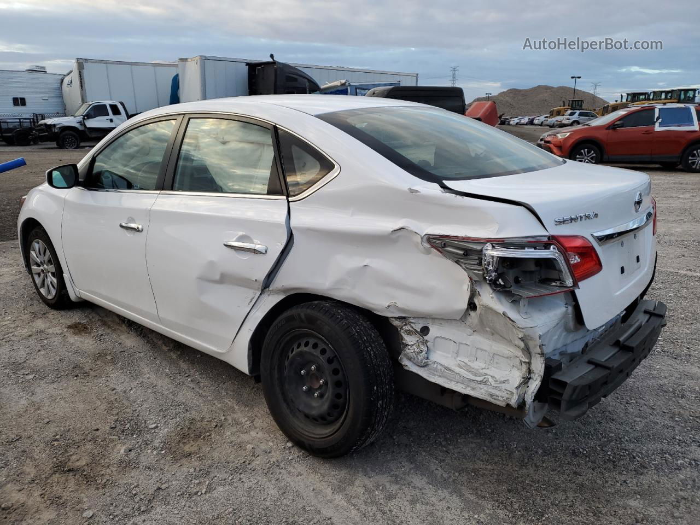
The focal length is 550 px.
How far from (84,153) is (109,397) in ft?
65.9

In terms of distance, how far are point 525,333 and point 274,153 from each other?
148cm

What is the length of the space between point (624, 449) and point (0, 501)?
284 centimetres

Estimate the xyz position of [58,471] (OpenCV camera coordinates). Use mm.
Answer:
(-1341, 964, 2539)

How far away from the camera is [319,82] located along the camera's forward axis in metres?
22.3

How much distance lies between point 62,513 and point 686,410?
122 inches

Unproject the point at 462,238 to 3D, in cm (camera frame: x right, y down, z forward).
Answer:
(42, -9, 205)

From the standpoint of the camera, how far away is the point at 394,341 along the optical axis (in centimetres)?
246

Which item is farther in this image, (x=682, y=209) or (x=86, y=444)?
(x=682, y=209)

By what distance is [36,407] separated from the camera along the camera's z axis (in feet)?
10.1

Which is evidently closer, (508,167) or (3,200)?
(508,167)

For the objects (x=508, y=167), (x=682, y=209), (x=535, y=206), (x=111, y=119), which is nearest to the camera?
(x=535, y=206)

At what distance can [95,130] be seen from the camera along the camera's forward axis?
22.9 meters

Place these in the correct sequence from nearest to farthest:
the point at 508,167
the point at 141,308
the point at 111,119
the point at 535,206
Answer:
the point at 535,206
the point at 508,167
the point at 141,308
the point at 111,119

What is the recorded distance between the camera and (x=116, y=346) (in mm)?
3814

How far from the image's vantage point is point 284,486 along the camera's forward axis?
244 centimetres

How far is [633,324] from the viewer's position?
2572 millimetres

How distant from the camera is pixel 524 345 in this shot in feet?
6.66

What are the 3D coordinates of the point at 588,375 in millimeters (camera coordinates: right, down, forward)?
(918, 437, 2125)

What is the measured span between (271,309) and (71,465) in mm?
1175

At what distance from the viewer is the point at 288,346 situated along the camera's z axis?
8.50ft

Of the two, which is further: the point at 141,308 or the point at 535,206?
the point at 141,308

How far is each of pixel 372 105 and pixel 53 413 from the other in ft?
8.02
